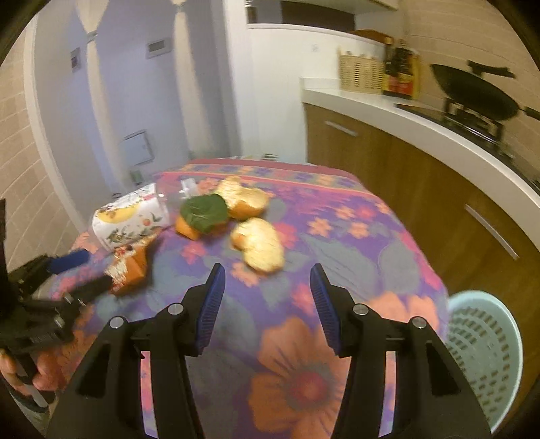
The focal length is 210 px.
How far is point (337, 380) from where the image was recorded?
0.121 metres

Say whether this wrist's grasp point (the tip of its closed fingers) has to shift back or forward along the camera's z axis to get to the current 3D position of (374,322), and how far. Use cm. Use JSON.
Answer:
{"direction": "back", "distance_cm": 6.3}

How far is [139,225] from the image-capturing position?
247 mm

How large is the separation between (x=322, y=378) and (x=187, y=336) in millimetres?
124

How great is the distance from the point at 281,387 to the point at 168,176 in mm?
441

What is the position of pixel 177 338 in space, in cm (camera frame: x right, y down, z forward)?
(-3.4, 4.4, 6.2)

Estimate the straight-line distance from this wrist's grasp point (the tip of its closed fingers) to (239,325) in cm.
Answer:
7.6

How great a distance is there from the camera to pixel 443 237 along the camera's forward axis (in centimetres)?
31.3

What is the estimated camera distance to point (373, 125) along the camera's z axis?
0.405m

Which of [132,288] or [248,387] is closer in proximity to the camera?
[248,387]

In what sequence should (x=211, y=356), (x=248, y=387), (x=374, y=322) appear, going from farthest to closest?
1. (x=211, y=356)
2. (x=248, y=387)
3. (x=374, y=322)

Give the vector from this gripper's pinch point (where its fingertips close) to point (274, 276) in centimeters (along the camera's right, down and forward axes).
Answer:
(0.4, 2.1, 7.8)

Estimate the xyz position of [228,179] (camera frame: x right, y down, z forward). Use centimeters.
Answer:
(-6.0, -5.9, 29.8)

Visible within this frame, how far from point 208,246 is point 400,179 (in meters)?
0.420

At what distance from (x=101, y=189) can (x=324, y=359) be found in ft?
3.918

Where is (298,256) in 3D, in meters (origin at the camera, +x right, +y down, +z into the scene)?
(0.032, 0.040, 0.222)

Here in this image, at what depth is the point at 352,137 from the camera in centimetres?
50.4

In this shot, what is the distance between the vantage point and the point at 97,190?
0.788 m

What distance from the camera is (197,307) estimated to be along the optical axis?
3.13 inches

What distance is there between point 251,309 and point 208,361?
65 millimetres

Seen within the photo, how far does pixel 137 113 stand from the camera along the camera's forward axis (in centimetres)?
148.4

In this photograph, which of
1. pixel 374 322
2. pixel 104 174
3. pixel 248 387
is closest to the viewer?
pixel 374 322

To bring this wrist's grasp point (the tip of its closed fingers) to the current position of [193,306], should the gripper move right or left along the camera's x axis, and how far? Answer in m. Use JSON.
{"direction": "left", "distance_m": 0.034}

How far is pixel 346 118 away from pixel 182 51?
2.495 feet

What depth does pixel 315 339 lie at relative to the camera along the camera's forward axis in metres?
0.152

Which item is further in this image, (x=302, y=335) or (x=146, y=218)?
(x=146, y=218)

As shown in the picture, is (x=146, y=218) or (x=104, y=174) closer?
(x=146, y=218)
